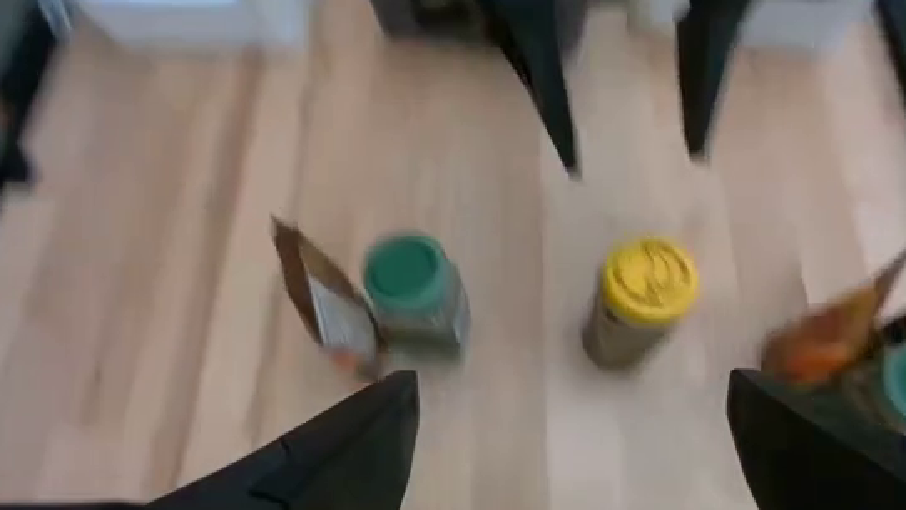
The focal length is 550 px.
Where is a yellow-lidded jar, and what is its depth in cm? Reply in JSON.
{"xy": [647, 278], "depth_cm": 27.3}
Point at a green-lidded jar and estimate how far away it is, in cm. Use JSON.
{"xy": [413, 286], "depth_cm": 27.3}
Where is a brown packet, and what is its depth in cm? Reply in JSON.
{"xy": [328, 301], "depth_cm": 28.4}
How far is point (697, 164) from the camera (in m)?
0.422
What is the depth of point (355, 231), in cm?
40.4
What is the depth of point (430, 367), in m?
0.366
